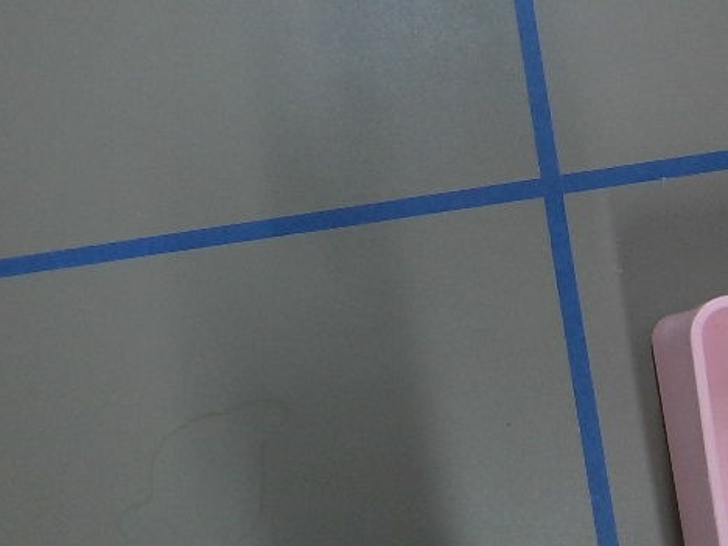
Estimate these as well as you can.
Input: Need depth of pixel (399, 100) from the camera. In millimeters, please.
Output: Roughly 380 millimeters from the viewpoint.
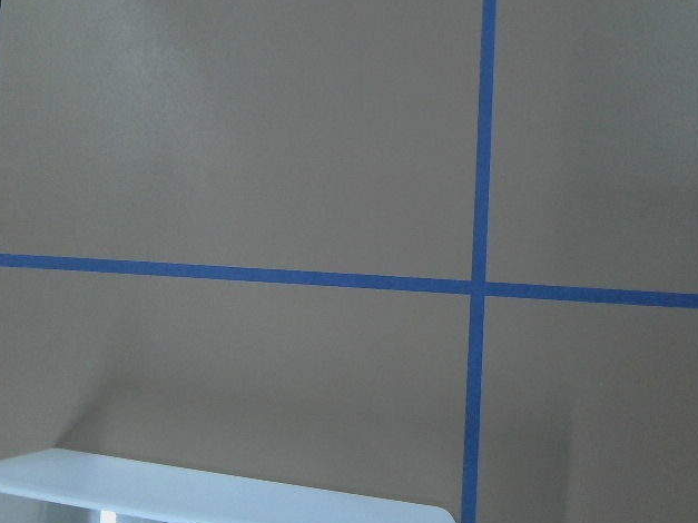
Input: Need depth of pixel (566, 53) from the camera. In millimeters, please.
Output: Roughly 384 millimeters from the viewpoint.
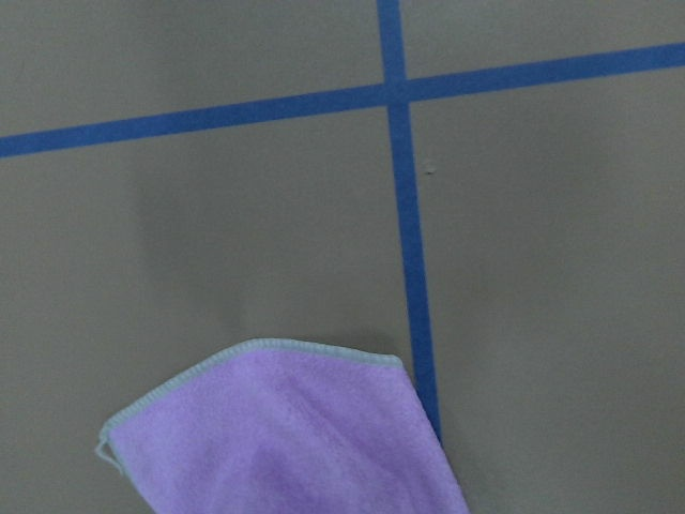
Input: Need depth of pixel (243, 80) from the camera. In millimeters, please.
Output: Roughly 231 millimeters from the viewpoint.
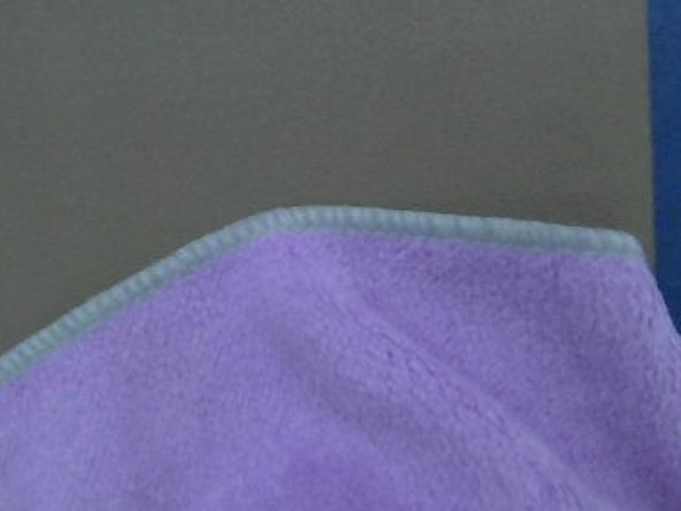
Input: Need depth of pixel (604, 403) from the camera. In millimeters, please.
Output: Roughly 170 millimeters from the viewpoint.
